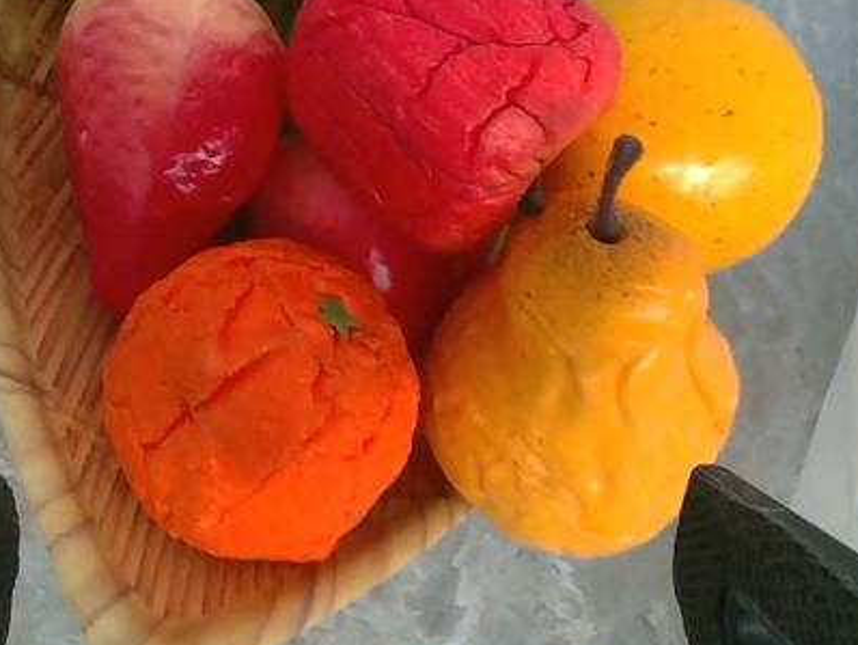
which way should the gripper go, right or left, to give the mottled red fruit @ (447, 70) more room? left
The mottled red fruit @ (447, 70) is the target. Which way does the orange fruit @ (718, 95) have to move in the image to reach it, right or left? left
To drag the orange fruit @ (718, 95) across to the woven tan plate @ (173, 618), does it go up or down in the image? down
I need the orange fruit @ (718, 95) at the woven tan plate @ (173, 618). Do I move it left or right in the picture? left
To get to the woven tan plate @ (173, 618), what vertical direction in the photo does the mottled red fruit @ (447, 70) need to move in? down
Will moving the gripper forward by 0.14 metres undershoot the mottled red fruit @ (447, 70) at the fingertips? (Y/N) N
